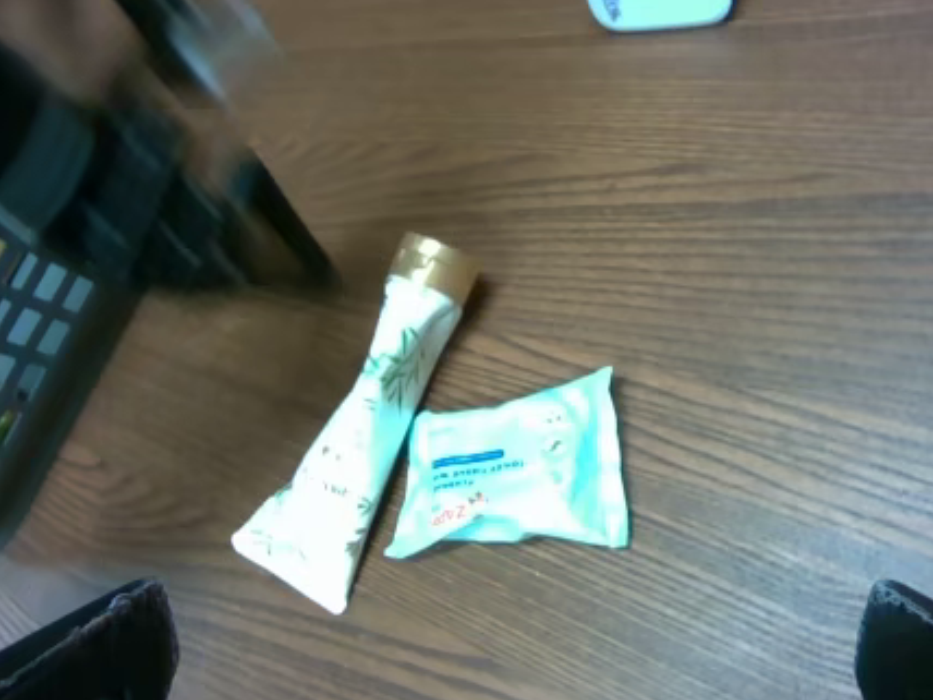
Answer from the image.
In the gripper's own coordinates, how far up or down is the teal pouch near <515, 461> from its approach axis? It's 11.9 cm down.
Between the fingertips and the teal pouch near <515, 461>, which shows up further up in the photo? The teal pouch near <515, 461> is further up in the photo.
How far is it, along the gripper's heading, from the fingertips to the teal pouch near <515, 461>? 22.5 cm in the pointing direction.
